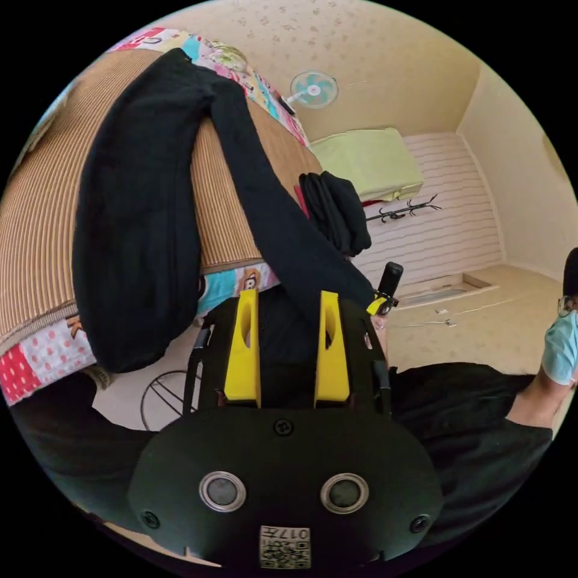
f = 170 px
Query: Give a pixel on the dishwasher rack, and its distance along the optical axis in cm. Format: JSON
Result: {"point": null, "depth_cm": null}
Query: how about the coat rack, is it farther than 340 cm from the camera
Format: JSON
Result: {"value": false}
